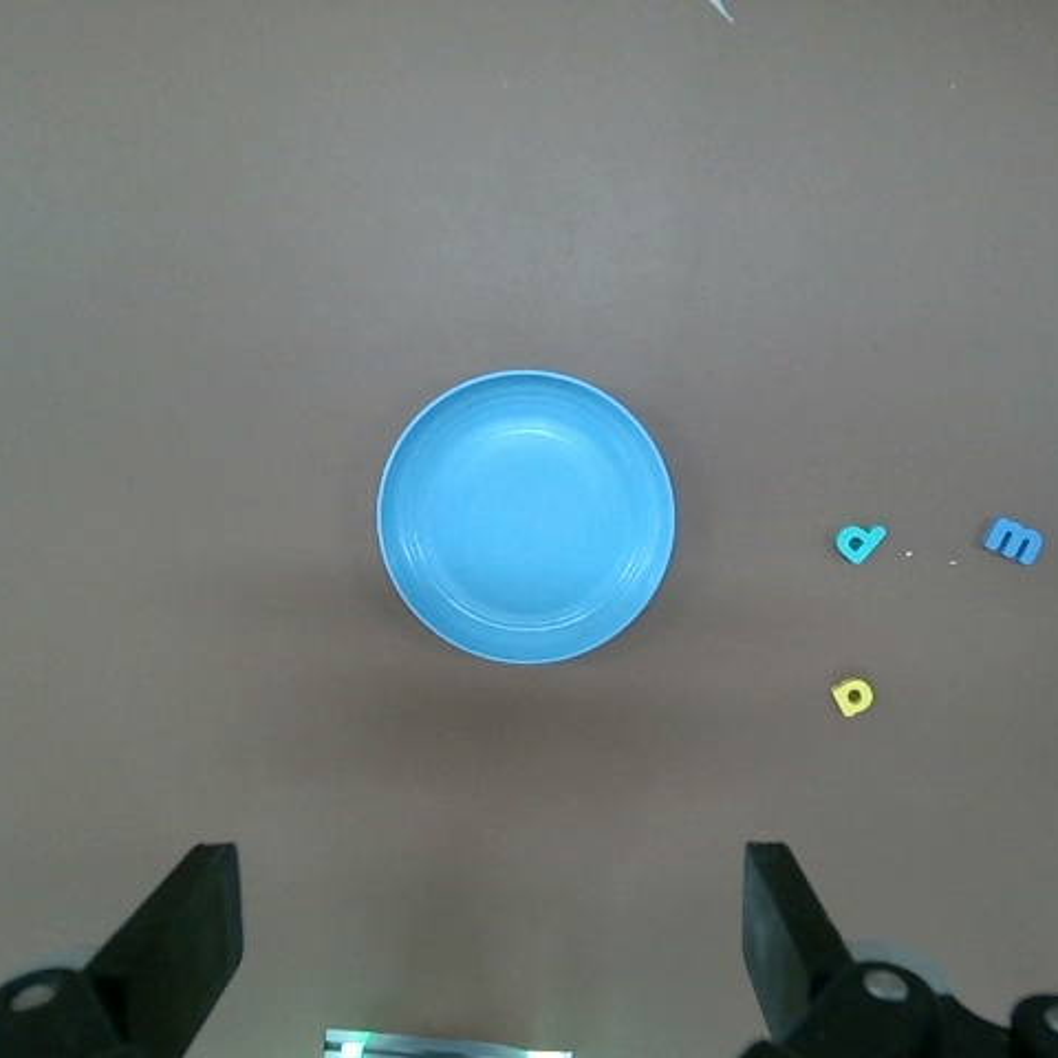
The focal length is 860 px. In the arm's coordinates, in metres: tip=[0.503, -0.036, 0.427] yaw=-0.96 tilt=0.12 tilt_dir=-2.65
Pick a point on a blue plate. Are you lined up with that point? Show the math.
Blue plate: at (525, 512)
Where the gripper would land: (543, 499)
Gap right in the image ~ -0.012 m
Gap up in the image ~ -0.009 m
Image right, in the arm's axes = (cos(yaw), sin(yaw)) = (cos(-0.96), sin(-0.96)) = (0.574, -0.819)
Image up, in the arm's axes = (-sin(yaw), cos(yaw)) = (0.819, 0.574)
Move = gap right * image right + gap up * image up = -0.012 * (0.574, -0.819) + (-0.009) * (0.819, 0.574) = (-0.014, 0.005) m
Target = tip + move = (0.503, -0.036) + (-0.014, 0.005) = (0.489, -0.031) m
Length of the move = sqrt((-0.014)**2 + 0.005**2) = 0.015 m
Lined up (within 0.02 m)? 0.015 < 0.02, so yes
